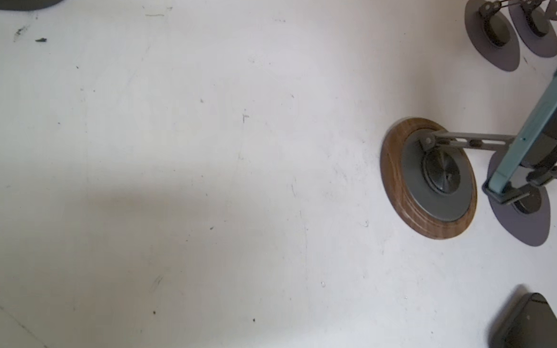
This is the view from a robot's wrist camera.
Input: What's the distance from my viewpoint to the surface at column 314, row 286 (mm)?
Output: approximately 190 mm
Input: What's the distance from my viewpoint to the surface at column 304, row 14 (mm)?
Output: approximately 260 mm
Input: What's the distance from my viewpoint to the surface at column 18, row 103 (mm)?
Output: approximately 164 mm
Input: What's the distance from my viewpoint to the surface at column 104, row 146 (mm)?
Output: approximately 172 mm
Input: What's the distance from my viewpoint to the surface at column 243, row 2 (mm)?
Output: approximately 241 mm
Input: What's the distance from my viewpoint to the surface at column 253, row 114 (mm)?
Output: approximately 213 mm
